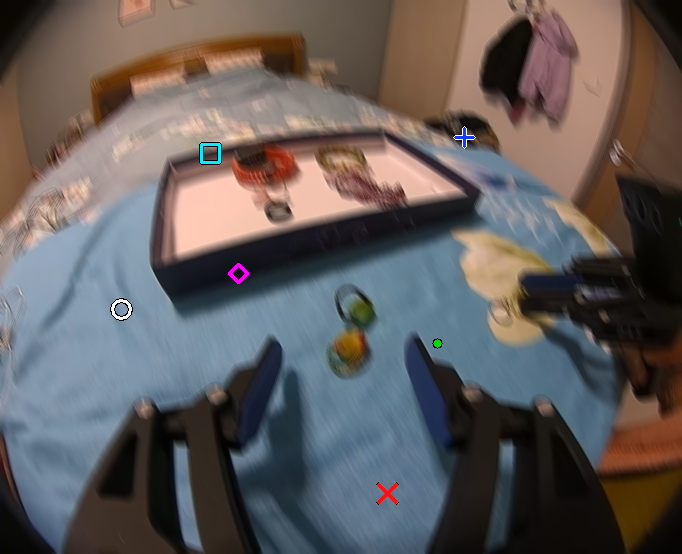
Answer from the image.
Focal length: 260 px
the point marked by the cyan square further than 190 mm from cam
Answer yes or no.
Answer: Yes
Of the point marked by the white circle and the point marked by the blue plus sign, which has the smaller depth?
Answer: point marked by the white circle
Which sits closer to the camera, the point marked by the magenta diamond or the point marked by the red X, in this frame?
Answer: point marked by the red X
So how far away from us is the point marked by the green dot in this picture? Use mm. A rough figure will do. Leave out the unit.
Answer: 150
